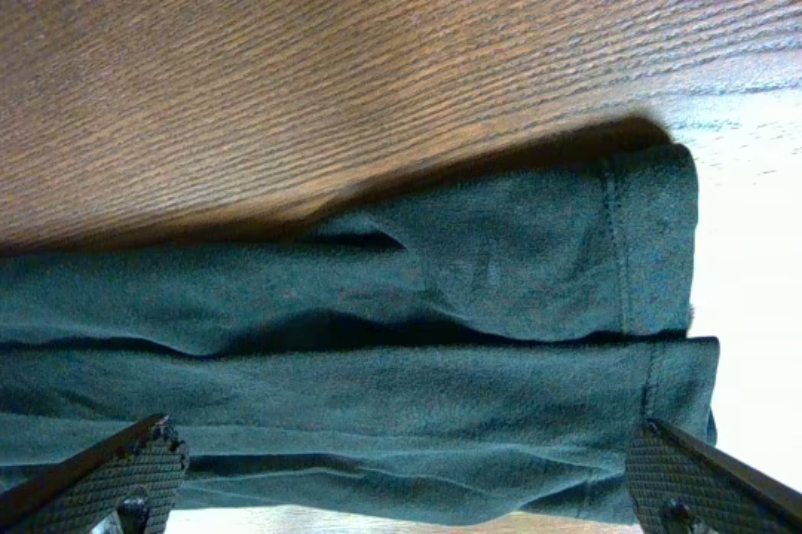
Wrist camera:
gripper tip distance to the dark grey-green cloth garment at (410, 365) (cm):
9.9
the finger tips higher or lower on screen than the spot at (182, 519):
higher
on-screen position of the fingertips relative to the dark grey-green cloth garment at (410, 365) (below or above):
below
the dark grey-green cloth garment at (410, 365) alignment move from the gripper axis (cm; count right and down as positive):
0.2, 4.6
